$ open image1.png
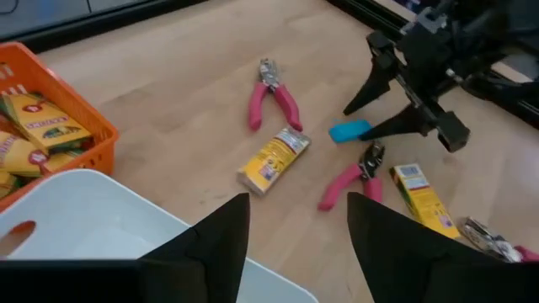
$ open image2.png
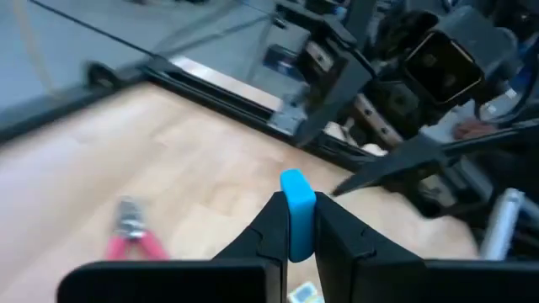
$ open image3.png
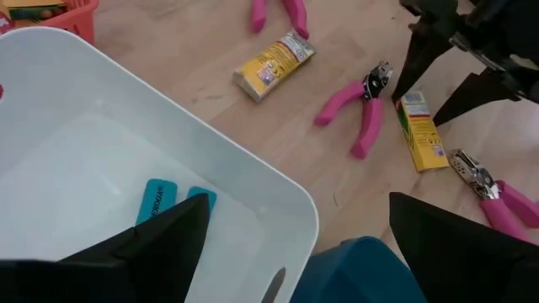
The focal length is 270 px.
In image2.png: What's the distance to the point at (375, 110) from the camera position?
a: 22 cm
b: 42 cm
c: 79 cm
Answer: a: 22 cm
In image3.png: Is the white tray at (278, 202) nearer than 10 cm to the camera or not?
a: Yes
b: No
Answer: b: No
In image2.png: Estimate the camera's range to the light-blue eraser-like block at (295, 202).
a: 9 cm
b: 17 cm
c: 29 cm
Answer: a: 9 cm
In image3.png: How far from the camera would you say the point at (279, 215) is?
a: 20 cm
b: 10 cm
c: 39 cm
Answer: a: 20 cm
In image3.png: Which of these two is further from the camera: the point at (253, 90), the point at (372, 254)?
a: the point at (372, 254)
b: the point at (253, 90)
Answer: b: the point at (253, 90)
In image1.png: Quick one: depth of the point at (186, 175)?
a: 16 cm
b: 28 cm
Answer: b: 28 cm
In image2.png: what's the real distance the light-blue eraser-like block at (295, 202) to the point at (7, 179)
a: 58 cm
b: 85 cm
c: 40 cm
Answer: c: 40 cm
